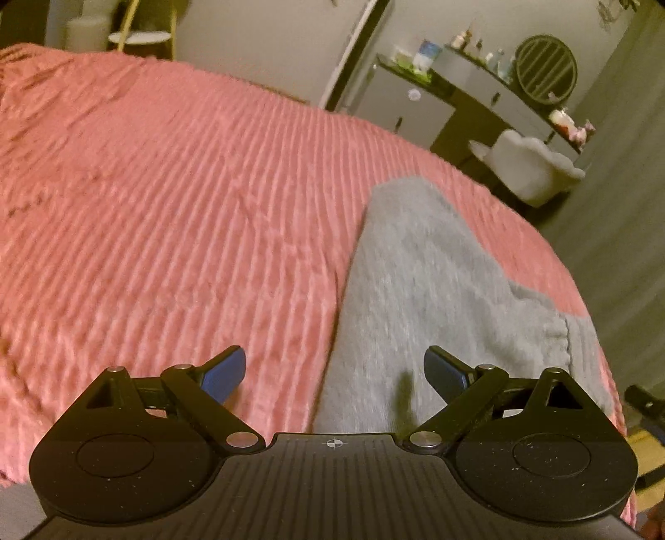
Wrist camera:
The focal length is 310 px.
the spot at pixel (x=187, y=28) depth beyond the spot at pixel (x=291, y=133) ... 87 cm
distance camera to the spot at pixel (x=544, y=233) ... 147 cm
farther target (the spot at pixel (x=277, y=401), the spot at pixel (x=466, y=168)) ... The spot at pixel (x=466, y=168)
